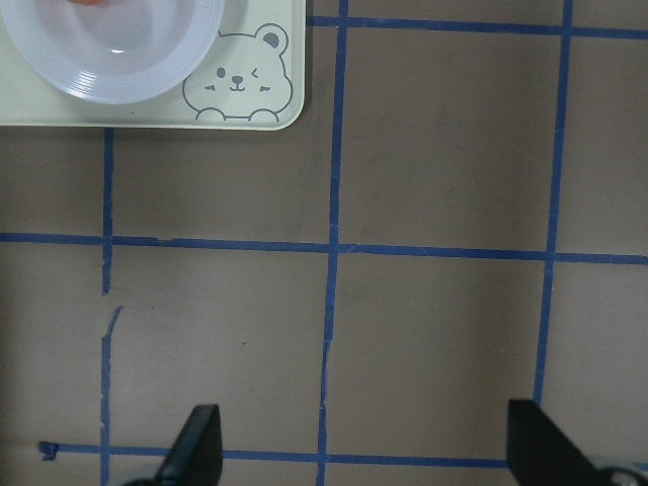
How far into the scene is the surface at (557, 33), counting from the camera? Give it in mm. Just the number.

493

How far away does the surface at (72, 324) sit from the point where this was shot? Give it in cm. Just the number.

51.0

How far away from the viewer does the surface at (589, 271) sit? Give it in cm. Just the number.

51.5

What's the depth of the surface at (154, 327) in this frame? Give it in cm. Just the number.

51.1

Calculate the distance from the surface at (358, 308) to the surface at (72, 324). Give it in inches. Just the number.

12.3

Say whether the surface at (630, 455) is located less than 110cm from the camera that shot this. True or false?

true

